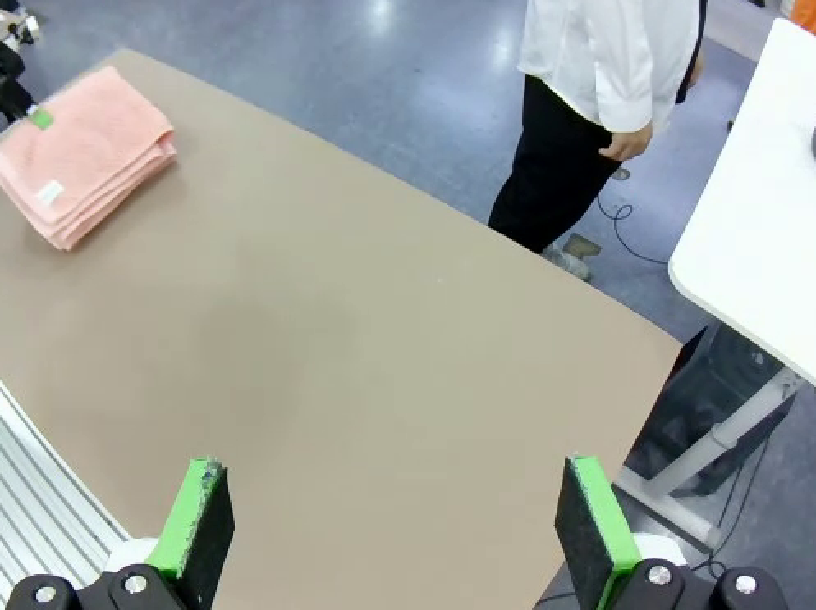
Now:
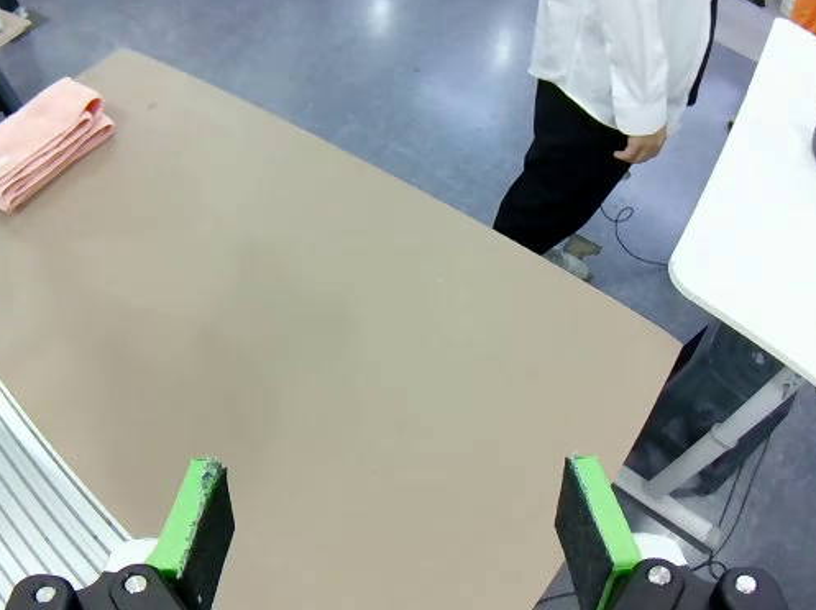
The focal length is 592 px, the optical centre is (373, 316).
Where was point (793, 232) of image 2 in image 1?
[793, 232]
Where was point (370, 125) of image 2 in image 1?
[370, 125]
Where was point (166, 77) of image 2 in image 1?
[166, 78]
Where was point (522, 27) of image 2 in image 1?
[520, 26]
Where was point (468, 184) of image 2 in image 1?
[467, 183]
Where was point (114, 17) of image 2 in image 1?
[114, 17]
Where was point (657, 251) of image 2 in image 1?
[657, 251]
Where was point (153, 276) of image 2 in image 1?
[153, 276]
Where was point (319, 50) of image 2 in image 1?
[319, 50]
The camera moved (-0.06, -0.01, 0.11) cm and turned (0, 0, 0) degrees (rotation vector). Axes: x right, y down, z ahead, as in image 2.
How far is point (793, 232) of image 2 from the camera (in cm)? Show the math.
Same point in image 1: (793, 232)
Lens distortion: too large to triangulate
Depth by eye ~ 80.5 cm
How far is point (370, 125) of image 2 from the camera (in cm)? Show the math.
Same point in image 1: (370, 125)
Lens distortion: small
With the camera's turn undone = (370, 125) rotated by (0, 0, 0) degrees = (370, 125)
Parallax in x = 370 - 370 = 0 px, too small to triangulate
Depth by eye ~ 221.3 cm
